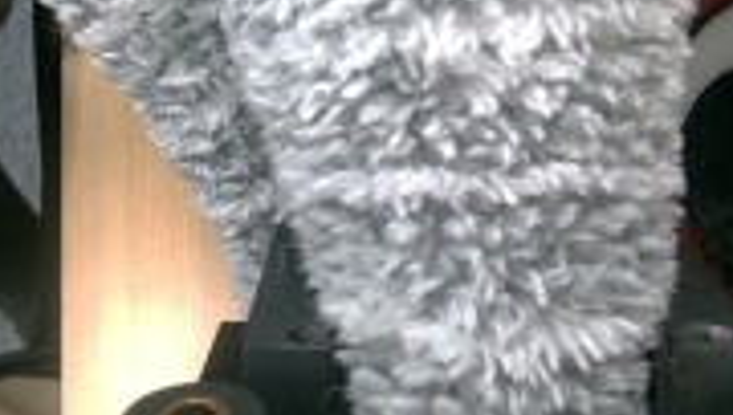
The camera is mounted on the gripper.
Who's farther from the camera here, the spot at (230,181) or the spot at (441,152)? Return JSON. -> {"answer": "spot at (230,181)"}
Any idea how far the spot at (230,181) is from the spot at (515,160)? Answer in centimetres. Roughly is fine. Return JSON. -> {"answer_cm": 4}
The spot at (319,319) closer than 3.6 centimetres to the lens? Return JSON. -> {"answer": false}
